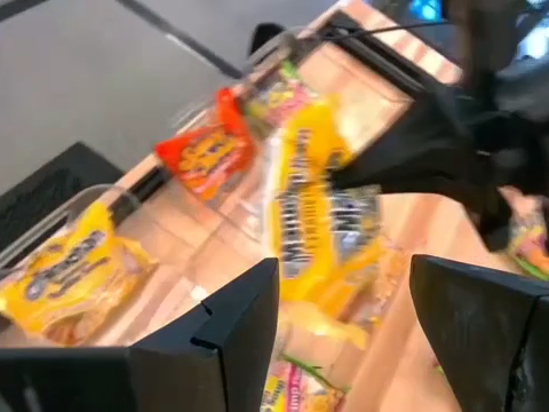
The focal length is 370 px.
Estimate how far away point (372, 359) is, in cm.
48.9
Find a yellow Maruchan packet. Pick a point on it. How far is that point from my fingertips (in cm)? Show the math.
Where the fingertips would meet: pixel (344, 274), depth ≈ 11.0 cm
Yellow Maruchan packet: pixel (89, 267), depth ≈ 36.0 cm
Ahead = object depth − fingertip depth = 36.0 − 11.0 = 25.0 cm
Right of the fingertips ≈ -22.6 cm
Down from the fingertips ≈ 3.7 cm
Straight-line distance = √(ahead² + right² + down²) = √(25.0² + (-22.6)² + 3.7²) = 33.9 cm
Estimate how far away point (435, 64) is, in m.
0.839
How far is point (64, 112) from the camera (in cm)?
140.9
